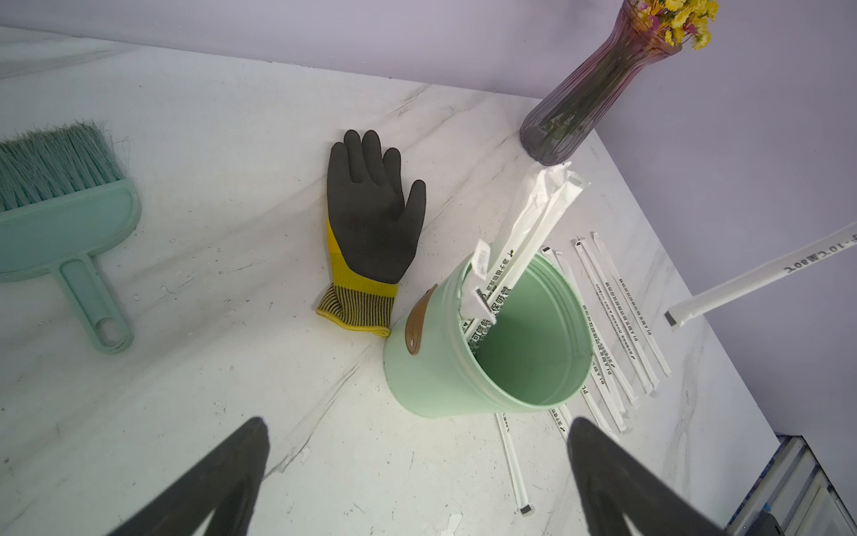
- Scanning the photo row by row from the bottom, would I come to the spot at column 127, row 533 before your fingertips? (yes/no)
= Yes.
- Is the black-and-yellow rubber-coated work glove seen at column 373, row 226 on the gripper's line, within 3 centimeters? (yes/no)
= No.
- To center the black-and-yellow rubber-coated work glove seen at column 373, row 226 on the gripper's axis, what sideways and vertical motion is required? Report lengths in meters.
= 0.054 left and 0.029 down
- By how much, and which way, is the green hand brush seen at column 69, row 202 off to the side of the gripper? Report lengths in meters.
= 0.287 left
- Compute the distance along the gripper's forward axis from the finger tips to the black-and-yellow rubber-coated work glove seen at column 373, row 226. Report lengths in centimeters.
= 25.9
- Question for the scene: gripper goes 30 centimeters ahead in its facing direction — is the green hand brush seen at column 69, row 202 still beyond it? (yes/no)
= No.
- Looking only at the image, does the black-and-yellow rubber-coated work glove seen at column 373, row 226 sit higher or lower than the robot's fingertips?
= Higher.
